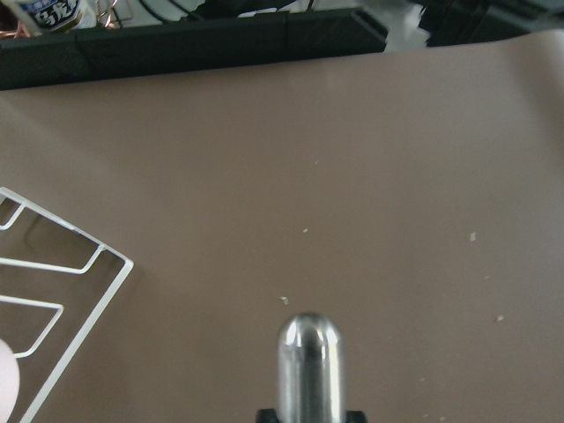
Prompt: What's the depth of the point at x=231, y=132 in this frame? [inches]
Response: 13.1 inches

Prompt: does the point at x=480, y=168 exceed 30 inches in distance from the camera
Reply YES or NO.
Response: NO

Prompt: camera to the point at x=35, y=312 distance pls
[inches]
Response: 11.9 inches

Prompt: is the point at x=47, y=247 further away than 20 inches from cam
Reply YES or NO.
Response: NO

Prompt: What's the distance to the point at x=518, y=90 from the camera position? [inches]
Response: 13.0 inches

Prompt: Need depth of the point at x=306, y=114 from the camera. [inches]
Response: 13.2 inches

